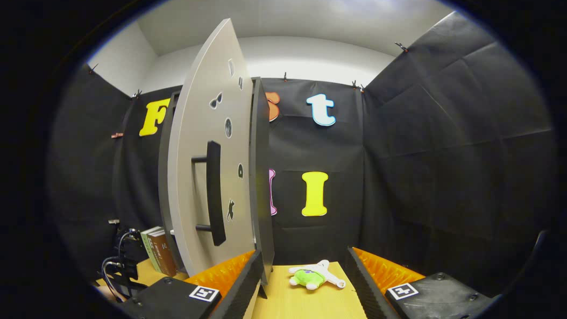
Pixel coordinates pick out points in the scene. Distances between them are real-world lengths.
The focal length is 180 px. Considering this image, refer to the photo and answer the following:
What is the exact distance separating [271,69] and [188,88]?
3.923ft

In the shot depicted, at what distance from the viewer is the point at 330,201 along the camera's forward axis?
3.326 ft

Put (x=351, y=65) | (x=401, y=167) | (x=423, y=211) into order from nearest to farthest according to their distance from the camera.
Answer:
(x=423, y=211), (x=401, y=167), (x=351, y=65)

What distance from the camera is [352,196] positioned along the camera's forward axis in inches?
40.54

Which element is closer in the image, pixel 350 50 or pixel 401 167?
pixel 401 167

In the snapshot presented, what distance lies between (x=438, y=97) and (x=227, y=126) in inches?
30.23

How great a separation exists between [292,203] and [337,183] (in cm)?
30.9

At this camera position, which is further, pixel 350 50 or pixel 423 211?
pixel 350 50

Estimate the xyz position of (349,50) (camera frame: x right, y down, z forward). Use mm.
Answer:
(594, -1232, 1275)

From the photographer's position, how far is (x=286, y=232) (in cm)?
96.2

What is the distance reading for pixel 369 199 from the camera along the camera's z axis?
3.184 feet

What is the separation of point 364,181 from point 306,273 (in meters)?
0.75

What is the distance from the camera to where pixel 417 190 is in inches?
23.27

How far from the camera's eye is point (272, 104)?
1.04 m

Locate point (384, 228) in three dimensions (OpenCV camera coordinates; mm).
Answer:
(576, 445, 788)

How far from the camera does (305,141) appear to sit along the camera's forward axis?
3.416 feet

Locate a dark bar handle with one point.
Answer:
[214,193]

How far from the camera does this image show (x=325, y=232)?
987 mm
